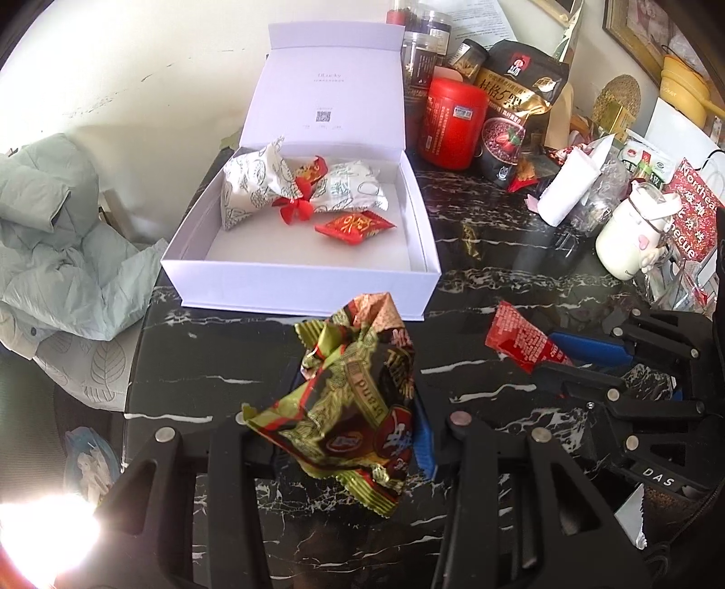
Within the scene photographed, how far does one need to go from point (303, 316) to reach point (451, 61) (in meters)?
0.54

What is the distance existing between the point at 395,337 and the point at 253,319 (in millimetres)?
177

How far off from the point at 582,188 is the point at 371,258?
0.35 m

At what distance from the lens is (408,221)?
0.956 feet

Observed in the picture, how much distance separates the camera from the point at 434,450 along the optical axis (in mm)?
67

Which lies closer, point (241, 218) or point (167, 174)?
point (241, 218)

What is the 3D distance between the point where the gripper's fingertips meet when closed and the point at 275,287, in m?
0.10

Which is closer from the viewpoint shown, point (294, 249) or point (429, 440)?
point (429, 440)

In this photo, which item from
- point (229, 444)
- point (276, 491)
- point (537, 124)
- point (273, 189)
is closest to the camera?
point (229, 444)

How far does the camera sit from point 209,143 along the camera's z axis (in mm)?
533

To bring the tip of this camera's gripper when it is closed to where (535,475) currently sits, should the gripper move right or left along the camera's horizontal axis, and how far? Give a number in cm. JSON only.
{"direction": "right", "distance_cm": 4.7}

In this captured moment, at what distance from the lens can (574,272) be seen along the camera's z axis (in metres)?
0.30

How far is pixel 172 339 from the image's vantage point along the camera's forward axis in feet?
0.69

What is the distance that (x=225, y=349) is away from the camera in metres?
0.21

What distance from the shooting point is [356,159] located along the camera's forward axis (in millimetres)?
344

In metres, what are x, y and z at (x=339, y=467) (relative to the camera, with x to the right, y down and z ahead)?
(-0.004, 0.053, 0.071)

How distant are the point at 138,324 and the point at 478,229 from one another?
0.70m

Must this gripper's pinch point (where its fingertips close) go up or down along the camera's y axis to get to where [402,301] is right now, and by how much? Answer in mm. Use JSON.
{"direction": "up", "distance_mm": 26}

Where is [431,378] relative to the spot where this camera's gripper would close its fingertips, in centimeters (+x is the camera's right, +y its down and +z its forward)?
(6.2, 3.6, 7.8)

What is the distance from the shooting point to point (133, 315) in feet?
1.57

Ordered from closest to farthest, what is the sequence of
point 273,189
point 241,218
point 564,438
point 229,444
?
point 229,444 → point 564,438 → point 273,189 → point 241,218

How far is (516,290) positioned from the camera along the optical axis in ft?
0.90

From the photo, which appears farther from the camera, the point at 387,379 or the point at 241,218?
the point at 241,218

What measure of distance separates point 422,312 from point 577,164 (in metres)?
0.34

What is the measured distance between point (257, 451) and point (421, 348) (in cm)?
17.9

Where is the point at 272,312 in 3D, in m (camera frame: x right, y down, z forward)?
(-0.070, 0.019, 0.234)

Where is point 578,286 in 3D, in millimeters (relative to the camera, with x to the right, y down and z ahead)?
(307, -6, 288)
